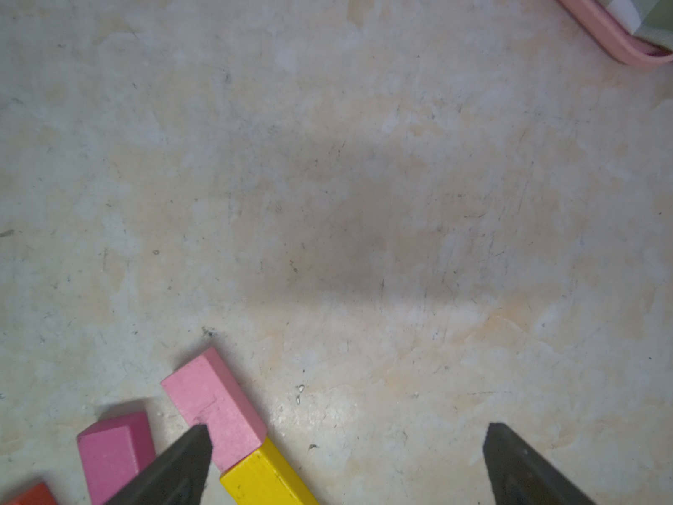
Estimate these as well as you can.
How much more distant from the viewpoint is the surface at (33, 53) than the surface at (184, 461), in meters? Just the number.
0.086
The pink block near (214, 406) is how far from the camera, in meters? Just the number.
0.157
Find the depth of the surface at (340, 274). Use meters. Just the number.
0.173
